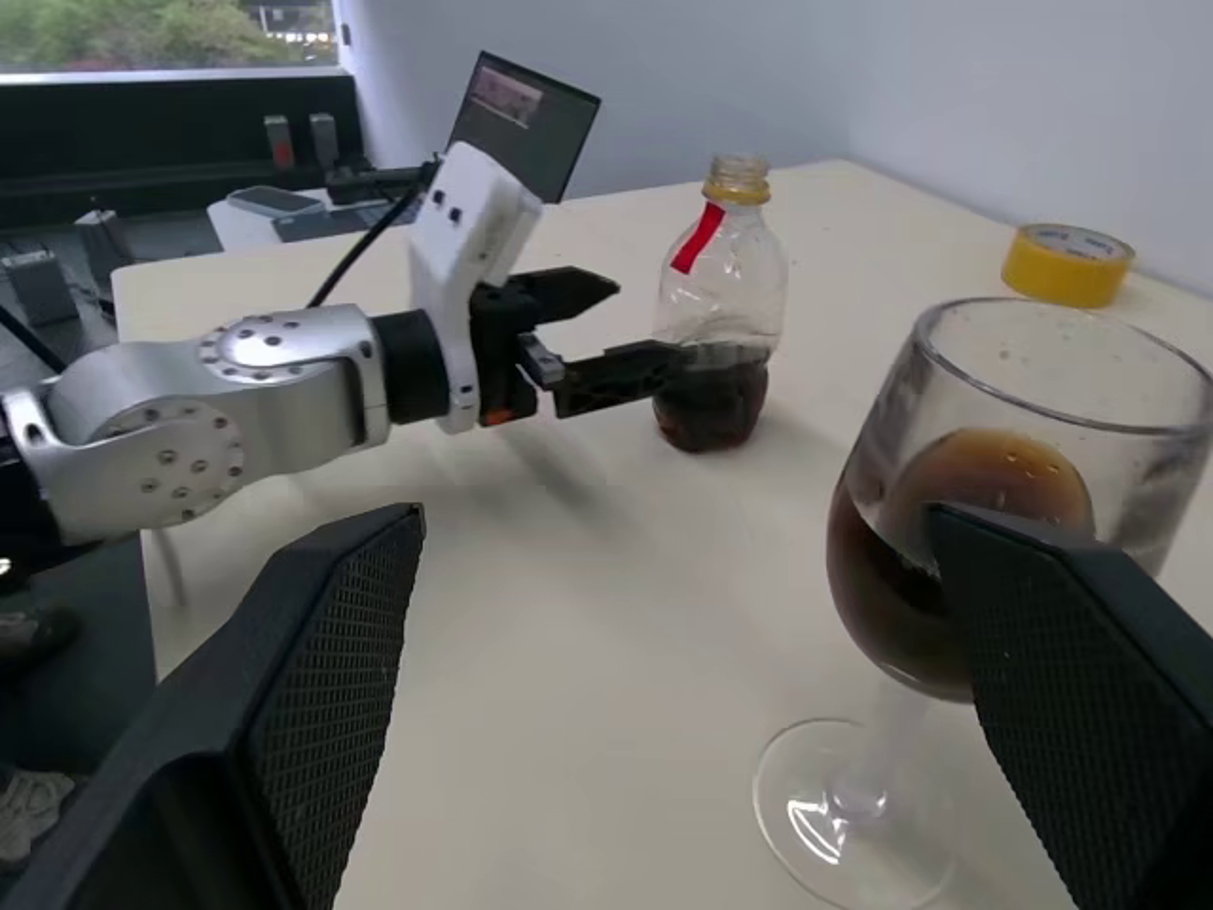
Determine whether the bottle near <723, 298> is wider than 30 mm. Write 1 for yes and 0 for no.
1
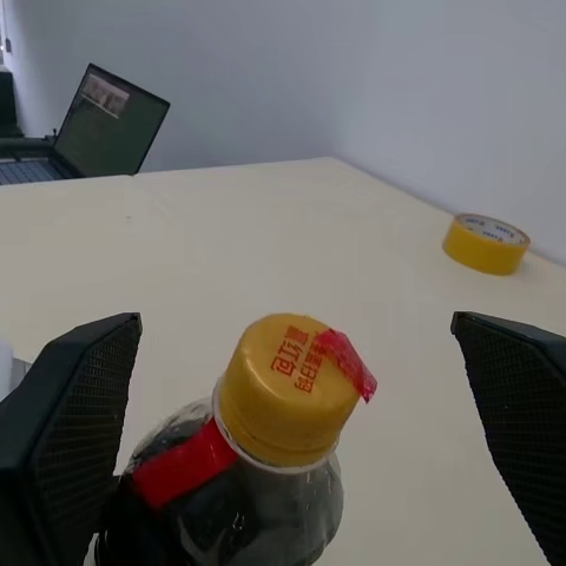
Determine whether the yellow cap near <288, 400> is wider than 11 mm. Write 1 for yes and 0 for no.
1
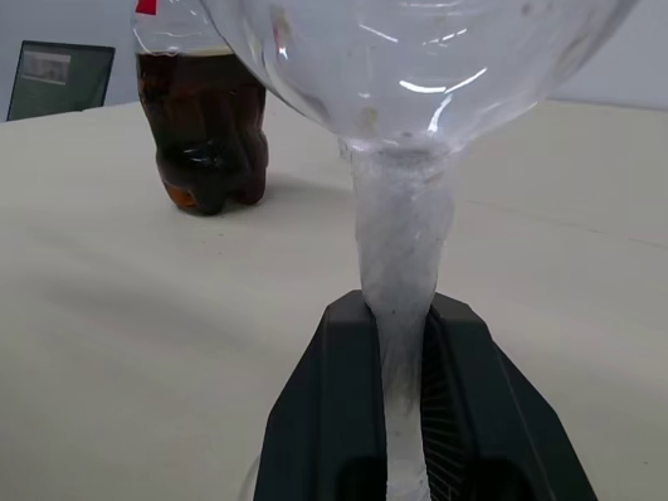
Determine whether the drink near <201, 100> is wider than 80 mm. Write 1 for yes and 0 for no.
0
